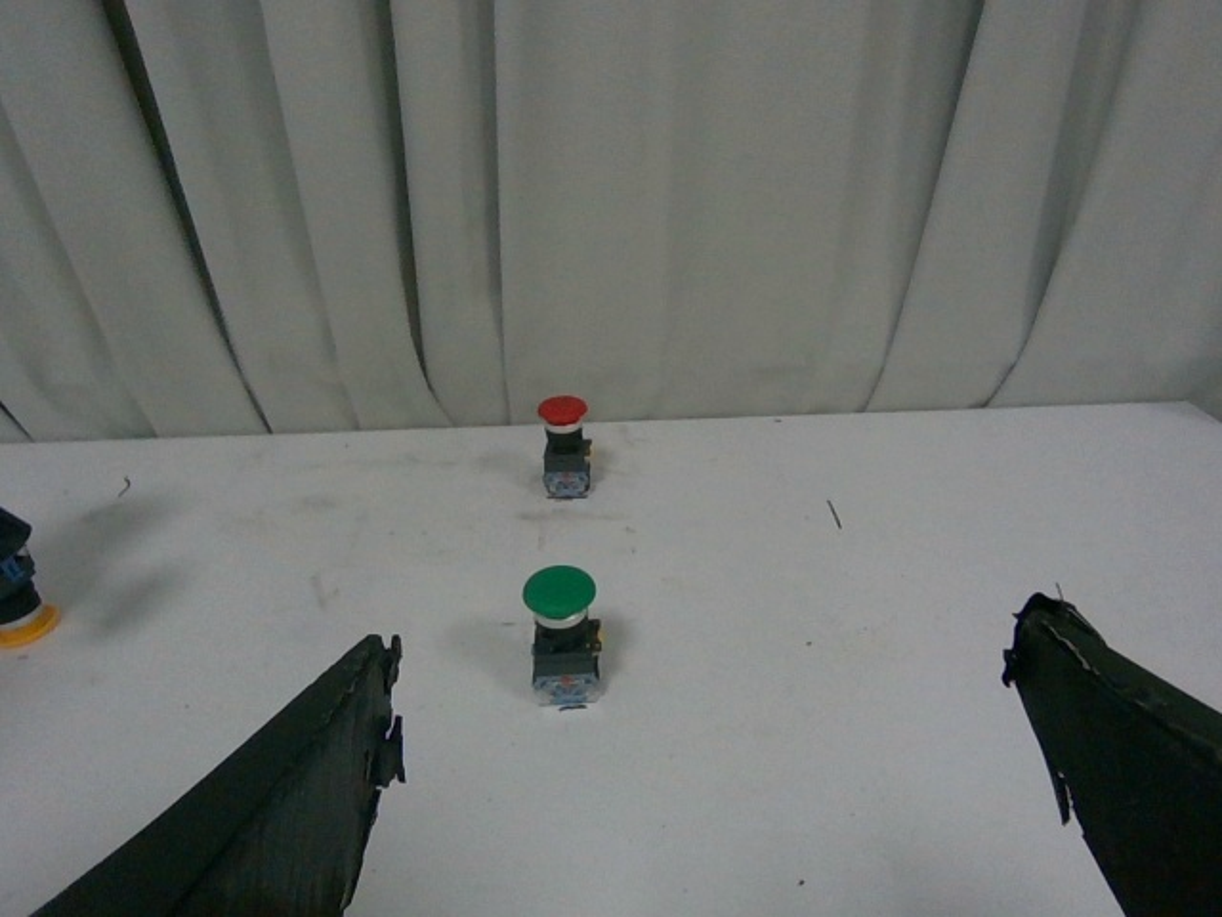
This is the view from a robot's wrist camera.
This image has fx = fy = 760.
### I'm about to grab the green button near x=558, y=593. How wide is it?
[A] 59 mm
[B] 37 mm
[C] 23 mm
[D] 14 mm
B

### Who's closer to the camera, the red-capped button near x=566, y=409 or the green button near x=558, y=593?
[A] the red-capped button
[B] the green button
B

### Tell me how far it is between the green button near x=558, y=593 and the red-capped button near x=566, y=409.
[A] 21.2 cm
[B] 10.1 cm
A

